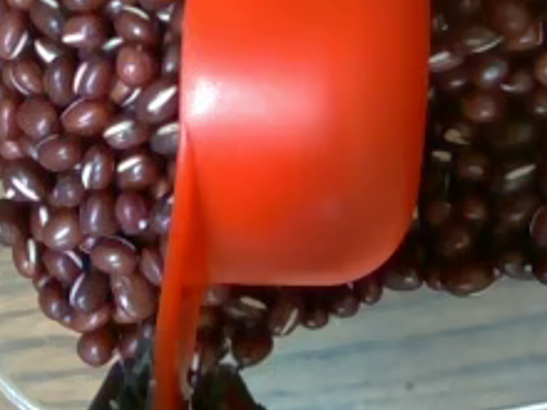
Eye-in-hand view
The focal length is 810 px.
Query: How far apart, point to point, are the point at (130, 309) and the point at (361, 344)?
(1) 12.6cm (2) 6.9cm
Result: 2
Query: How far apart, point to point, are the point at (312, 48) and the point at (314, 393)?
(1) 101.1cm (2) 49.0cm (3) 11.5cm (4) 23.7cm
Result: 3
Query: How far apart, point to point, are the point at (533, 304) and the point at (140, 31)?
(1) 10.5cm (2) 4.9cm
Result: 1
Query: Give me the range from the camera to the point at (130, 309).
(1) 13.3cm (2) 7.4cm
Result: 1
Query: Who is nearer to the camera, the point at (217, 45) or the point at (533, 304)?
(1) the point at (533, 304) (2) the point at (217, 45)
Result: 2
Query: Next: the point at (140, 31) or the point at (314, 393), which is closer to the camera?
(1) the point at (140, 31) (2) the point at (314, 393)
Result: 1
